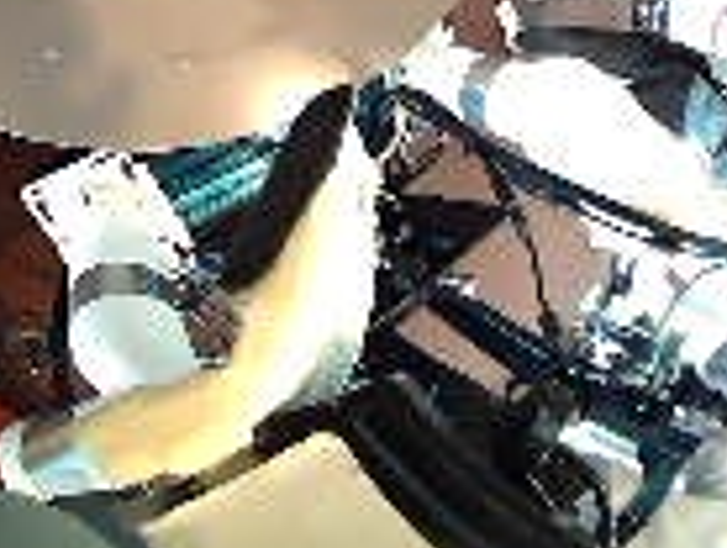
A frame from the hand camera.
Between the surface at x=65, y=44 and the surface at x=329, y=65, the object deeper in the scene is the surface at x=329, y=65.
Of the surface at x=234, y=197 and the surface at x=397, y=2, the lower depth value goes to the surface at x=397, y=2.
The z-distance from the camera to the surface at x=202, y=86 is 318 mm.
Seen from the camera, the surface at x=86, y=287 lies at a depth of 308 mm.
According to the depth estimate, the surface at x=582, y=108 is 321 mm from the camera.
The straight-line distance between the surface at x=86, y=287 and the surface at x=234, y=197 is 227 mm.
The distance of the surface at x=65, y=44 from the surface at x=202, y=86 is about 122 mm.
